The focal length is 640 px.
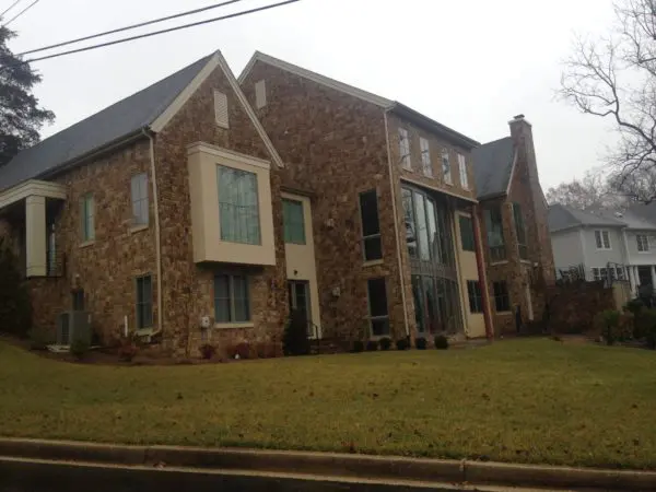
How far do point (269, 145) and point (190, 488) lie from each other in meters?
16.6

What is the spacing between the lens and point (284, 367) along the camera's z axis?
542 inches

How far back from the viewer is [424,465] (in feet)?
20.1

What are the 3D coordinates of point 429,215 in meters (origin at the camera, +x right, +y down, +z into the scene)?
(4.07, -1.21, 25.88)

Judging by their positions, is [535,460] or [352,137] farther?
[352,137]

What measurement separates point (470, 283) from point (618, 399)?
20291mm

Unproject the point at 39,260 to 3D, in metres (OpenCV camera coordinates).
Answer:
(-8.95, 0.46, 19.95)

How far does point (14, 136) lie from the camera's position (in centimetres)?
3650

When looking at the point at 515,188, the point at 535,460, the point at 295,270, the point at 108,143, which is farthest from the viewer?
the point at 515,188

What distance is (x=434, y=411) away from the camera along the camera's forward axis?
827 cm

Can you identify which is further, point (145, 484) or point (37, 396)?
point (37, 396)

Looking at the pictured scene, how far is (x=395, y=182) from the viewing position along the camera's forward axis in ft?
76.1

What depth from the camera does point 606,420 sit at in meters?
7.52

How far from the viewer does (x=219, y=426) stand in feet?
25.6

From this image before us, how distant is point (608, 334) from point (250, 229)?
12.2 meters

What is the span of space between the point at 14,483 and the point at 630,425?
21.7 feet

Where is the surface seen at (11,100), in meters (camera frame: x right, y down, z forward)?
(-18.12, -8.36, 36.78)

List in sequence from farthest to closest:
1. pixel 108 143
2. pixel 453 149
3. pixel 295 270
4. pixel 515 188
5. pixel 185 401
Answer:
pixel 515 188, pixel 453 149, pixel 295 270, pixel 108 143, pixel 185 401

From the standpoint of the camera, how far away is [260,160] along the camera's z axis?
20.4 metres

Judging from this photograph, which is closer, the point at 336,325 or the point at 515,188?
the point at 336,325

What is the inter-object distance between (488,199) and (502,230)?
1.73 meters

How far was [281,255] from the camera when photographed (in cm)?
2120

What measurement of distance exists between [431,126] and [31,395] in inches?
754
